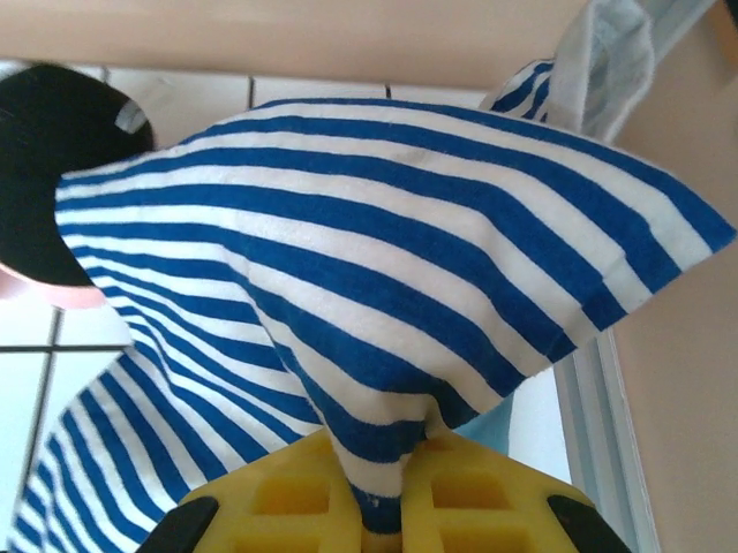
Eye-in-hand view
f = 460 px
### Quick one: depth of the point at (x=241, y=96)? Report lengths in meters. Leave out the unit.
0.321

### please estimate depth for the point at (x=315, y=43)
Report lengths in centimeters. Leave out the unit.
32.0

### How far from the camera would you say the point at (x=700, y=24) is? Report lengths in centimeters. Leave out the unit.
27.6

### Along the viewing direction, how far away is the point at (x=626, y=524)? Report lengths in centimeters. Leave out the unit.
26.2

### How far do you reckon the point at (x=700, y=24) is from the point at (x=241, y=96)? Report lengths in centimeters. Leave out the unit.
29.7

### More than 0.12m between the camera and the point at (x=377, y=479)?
no

